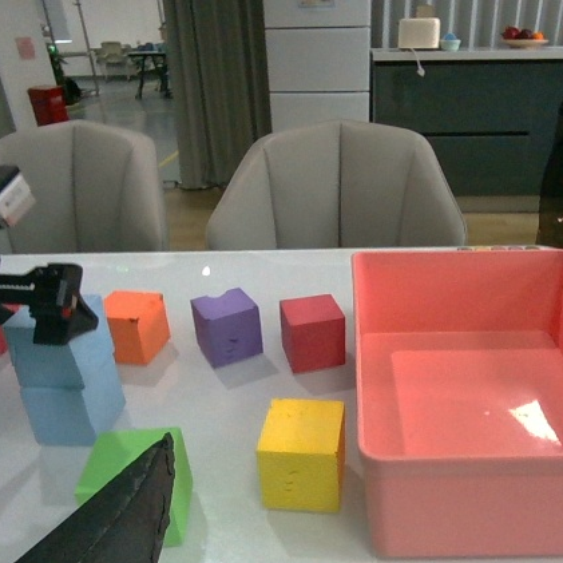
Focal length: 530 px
Prompt: need width of the yellow cube at (300,444)
In m, please. Return JSON.
Response: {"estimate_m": 0.064}

Prompt: Which sits closer to the camera, the pink bin at (506,373) or the yellow cube at (300,444), in this frame? Return JSON.
Response: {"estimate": "yellow cube"}

